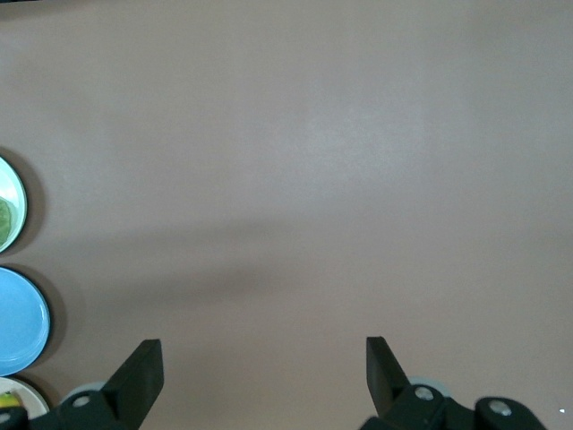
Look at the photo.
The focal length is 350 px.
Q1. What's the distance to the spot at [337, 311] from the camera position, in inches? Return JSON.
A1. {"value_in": 24.3}

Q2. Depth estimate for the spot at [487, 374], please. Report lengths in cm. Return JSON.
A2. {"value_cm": 62.7}

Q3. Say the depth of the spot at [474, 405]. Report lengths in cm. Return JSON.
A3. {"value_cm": 63.2}

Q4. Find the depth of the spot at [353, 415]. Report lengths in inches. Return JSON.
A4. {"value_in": 25.1}

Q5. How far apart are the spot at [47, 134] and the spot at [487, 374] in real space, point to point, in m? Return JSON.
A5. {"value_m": 0.889}

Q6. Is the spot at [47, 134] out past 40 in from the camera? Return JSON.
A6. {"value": false}

